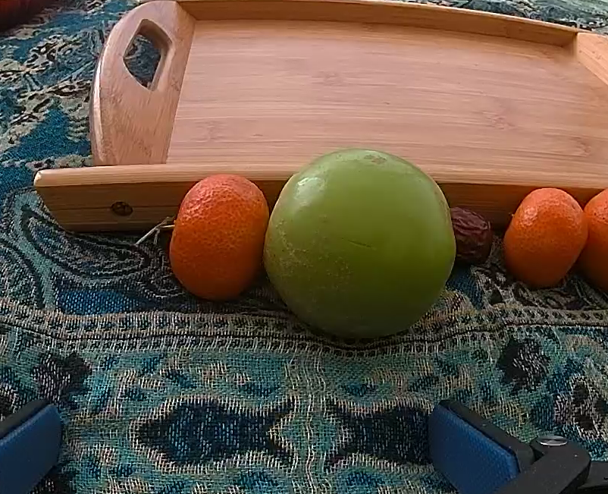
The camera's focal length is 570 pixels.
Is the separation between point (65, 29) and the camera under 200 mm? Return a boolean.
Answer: false
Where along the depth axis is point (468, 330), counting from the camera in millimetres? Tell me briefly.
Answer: Depth: 176 mm.
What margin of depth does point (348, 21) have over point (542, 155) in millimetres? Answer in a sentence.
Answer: My estimate is 135 mm.
